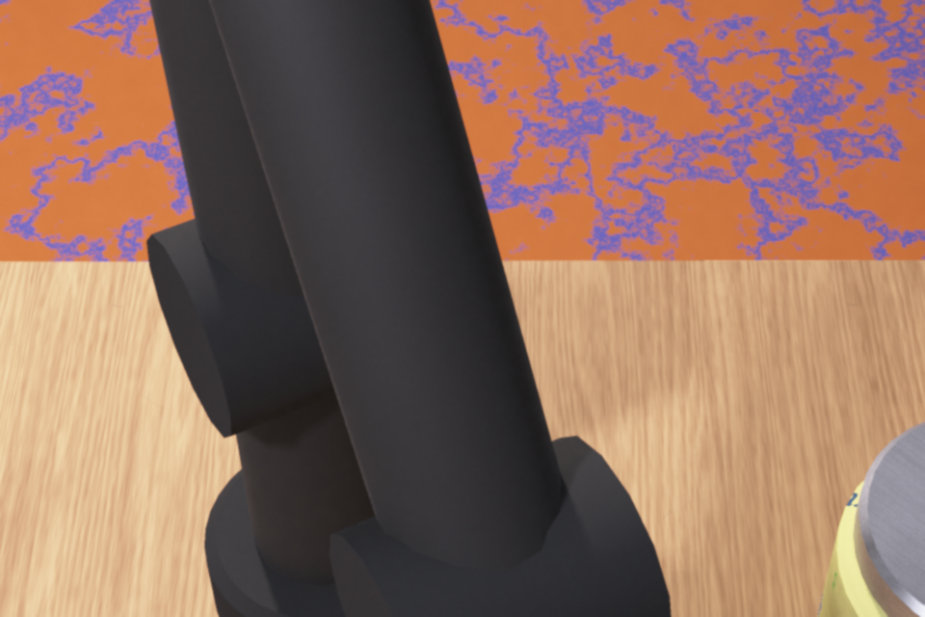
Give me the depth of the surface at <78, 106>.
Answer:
Approx. 205.1 centimeters
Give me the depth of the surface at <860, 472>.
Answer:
Approx. 62.8 centimeters
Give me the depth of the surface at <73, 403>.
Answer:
Approx. 65.2 centimeters
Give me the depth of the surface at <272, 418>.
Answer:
Approx. 48.2 centimeters
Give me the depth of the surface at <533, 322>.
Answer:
Approx. 67.3 centimeters
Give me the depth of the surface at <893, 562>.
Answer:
Approx. 48.8 centimeters
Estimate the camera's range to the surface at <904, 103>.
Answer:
Approx. 203.7 centimeters
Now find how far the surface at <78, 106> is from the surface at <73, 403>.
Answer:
Approx. 145.0 centimeters
